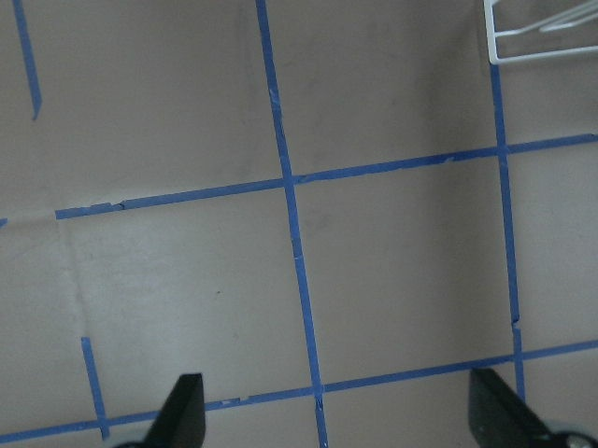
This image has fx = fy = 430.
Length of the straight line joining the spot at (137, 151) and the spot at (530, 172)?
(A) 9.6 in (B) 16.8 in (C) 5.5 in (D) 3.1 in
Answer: B
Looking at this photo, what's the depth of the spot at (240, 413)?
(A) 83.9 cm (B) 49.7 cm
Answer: B
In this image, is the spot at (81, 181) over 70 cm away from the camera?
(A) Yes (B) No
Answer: B
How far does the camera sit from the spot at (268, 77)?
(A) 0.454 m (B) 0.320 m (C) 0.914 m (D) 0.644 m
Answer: A
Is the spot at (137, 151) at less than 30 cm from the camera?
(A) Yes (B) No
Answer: B
